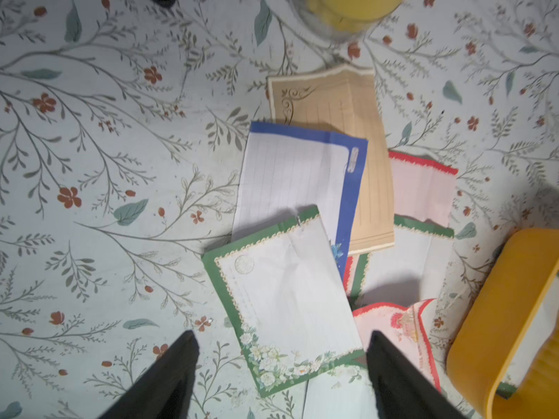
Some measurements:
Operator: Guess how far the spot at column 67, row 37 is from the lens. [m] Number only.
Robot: 0.200
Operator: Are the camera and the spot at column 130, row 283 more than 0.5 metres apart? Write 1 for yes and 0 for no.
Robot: 0
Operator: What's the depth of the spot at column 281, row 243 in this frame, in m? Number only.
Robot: 0.234
